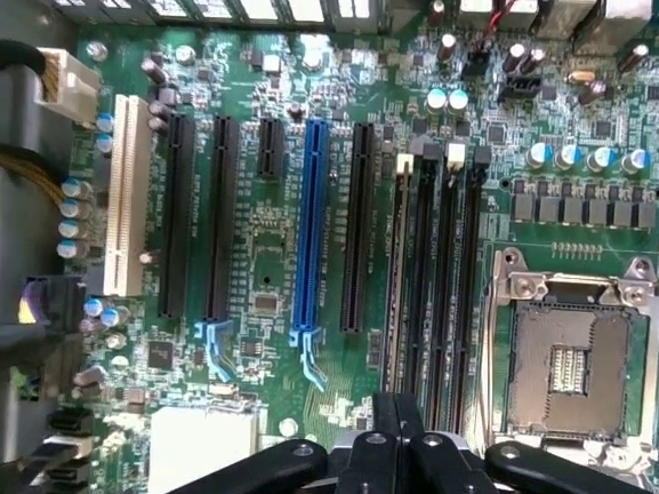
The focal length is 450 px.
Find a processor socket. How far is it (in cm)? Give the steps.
Position in the image: (570, 364)
Opposite edges: (559, 438), (571, 274)
Apparent span = sqrt((571 - 559)^2 + (438 - 274)^2) = 164 px
Physical span: about 7.1 cm
Distance from the camera = focal length * physical span / apparent span = 450 * 7.1 / 164 = 19.5 cm
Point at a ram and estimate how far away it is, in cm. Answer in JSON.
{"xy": [399, 276], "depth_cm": 19.8}
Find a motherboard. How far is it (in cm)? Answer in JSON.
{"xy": [264, 246], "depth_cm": 20.3}
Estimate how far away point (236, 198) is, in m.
0.203
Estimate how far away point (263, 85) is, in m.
0.202
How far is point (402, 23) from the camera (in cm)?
19.9
